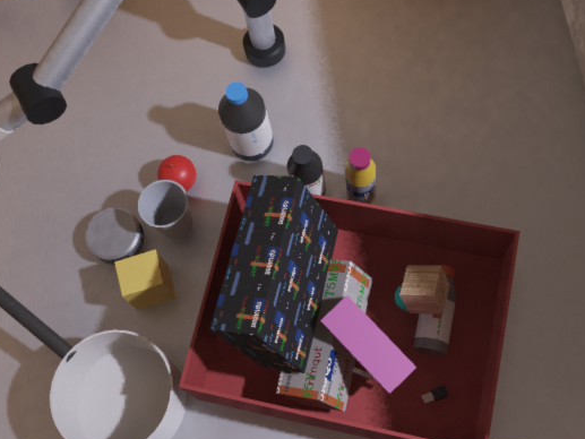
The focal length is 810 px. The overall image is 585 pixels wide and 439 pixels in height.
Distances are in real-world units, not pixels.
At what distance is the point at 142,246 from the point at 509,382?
58.4 cm

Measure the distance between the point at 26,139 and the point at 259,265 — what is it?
57.0cm

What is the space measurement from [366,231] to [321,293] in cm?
15.1

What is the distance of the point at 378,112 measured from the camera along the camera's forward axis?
1.300 meters

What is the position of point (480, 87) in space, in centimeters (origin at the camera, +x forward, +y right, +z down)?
(129.8, 30.1, -21.1)

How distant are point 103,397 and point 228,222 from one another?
1.049 feet

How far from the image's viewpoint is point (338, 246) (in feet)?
4.017

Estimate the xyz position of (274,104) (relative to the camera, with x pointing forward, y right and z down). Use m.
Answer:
(1.322, -0.030, -0.188)

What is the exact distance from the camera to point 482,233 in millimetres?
1112

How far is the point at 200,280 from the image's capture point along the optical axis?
1229mm

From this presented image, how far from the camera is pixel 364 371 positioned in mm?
1119

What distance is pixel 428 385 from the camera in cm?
114.0

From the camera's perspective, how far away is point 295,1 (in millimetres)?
1387

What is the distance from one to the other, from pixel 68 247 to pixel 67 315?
4.32 inches

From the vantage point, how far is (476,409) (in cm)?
112.3

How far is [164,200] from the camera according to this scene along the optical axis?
1.243 meters

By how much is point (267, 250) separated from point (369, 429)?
0.856 feet

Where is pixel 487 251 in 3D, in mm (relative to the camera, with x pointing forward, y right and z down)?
(1176, 284, 47)
